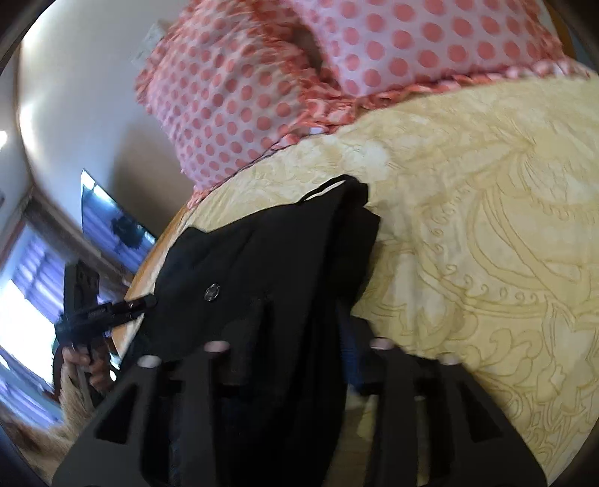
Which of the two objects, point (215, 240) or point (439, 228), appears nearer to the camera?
point (439, 228)

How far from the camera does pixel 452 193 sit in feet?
0.410

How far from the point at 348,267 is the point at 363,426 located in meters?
0.086

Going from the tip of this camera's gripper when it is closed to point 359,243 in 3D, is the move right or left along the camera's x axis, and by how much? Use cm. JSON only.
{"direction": "right", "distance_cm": 3.5}

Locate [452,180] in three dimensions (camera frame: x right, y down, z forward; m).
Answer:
(0.107, -0.044, 0.131)

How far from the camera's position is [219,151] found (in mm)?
461

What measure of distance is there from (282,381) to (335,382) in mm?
25

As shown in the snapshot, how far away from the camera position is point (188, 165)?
0.530 metres

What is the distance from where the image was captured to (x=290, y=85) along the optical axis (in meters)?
0.337

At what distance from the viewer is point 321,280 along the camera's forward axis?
122 mm

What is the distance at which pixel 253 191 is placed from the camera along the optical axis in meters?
0.348

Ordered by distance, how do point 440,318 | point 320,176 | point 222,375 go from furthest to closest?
1. point 320,176
2. point 440,318
3. point 222,375

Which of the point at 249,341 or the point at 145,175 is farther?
the point at 145,175

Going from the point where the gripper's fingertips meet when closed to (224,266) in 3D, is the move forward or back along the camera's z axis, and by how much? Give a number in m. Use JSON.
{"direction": "forward", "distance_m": 0.081}

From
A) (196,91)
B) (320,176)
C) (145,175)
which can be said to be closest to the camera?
(320,176)

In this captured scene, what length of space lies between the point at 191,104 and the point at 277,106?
222 mm

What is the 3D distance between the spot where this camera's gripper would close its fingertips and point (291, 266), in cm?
2.7

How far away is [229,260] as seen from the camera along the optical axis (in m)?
0.211

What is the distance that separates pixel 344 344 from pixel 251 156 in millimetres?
436

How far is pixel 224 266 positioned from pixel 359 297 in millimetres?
137

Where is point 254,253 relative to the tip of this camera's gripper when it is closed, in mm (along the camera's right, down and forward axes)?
(-38, -29, 57)

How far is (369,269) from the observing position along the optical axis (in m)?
0.134

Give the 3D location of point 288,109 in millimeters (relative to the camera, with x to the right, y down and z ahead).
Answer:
(-20, -235, 356)

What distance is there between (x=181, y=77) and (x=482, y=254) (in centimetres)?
59.9

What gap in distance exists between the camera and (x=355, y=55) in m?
0.243

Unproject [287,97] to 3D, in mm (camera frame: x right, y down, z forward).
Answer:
(-21, -256, 347)

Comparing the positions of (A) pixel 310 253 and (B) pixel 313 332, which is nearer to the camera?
(B) pixel 313 332
